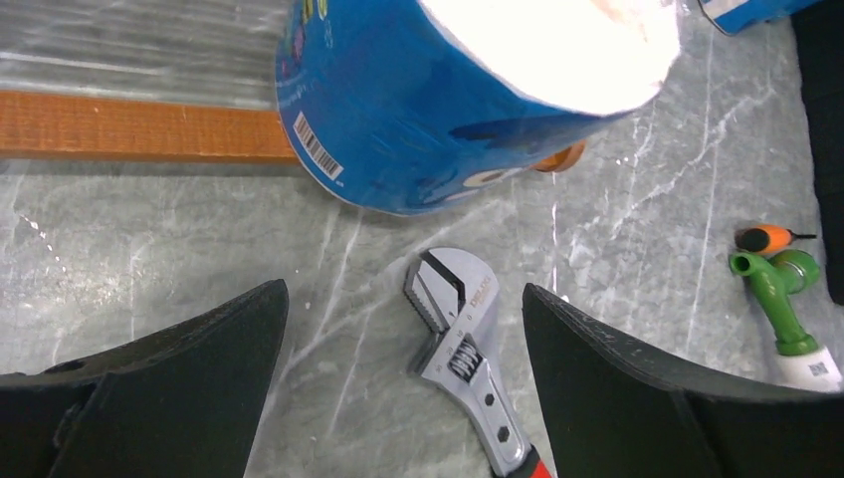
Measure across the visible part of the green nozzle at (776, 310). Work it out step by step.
True span ≈ 8.9 cm
Edges: (774, 255), (778, 353)
Span in pixels = √((778 - 774)² + (353 - 255)²) = 98 px
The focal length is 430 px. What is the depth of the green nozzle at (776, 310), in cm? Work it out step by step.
Distance from the camera = focal length × true span / span in pixels = 430 × 8.9 / 98 = 39.1 cm
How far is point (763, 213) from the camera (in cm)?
43.4
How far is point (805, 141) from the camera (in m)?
0.514
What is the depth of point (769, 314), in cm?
37.8
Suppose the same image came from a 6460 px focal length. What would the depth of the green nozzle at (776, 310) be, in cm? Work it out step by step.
Distance from the camera = focal length × true span / span in pixels = 6460 × 8.9 / 98 = 586.7 cm
